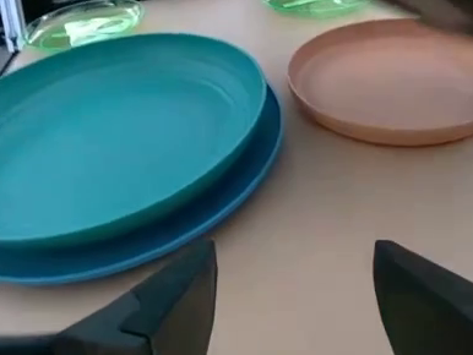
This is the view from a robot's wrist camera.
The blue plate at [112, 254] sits 5.6 in from the gripper's fingertips.
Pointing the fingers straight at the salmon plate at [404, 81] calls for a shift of 4.5 in to the right and 1.2 in up.
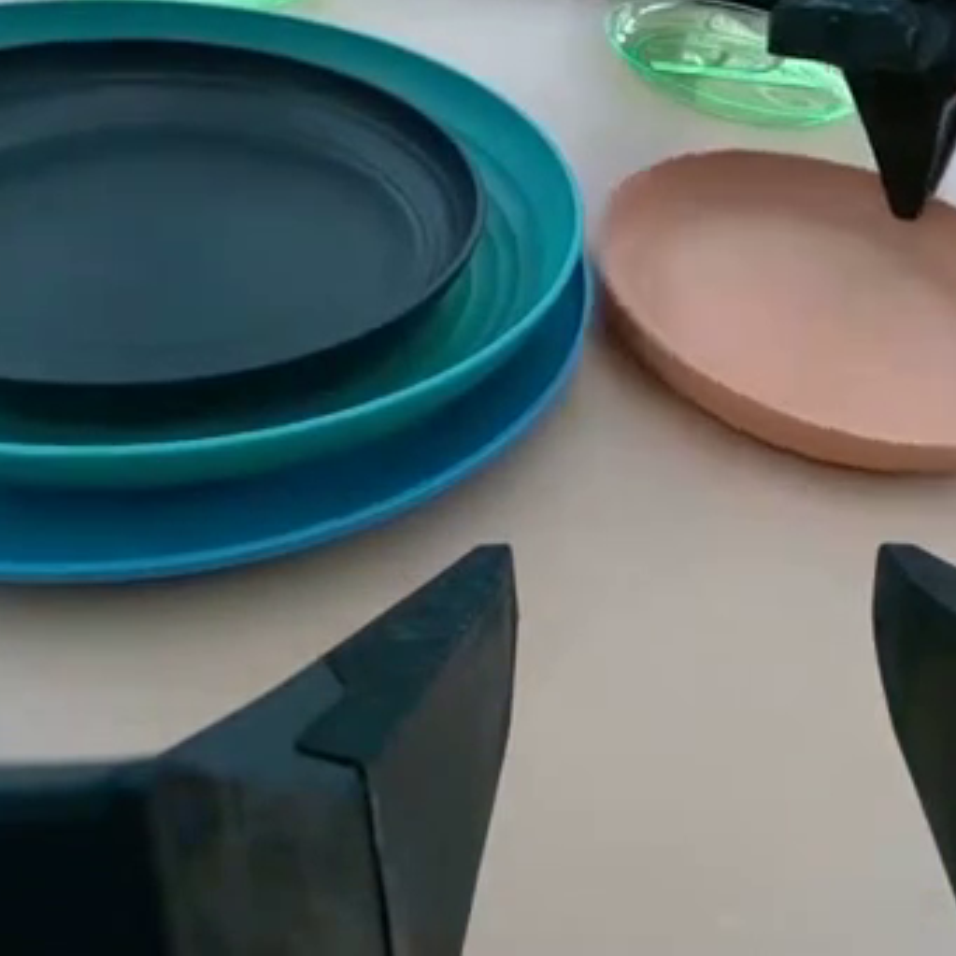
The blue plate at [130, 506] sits 6.0 in from the gripper's fingertips.
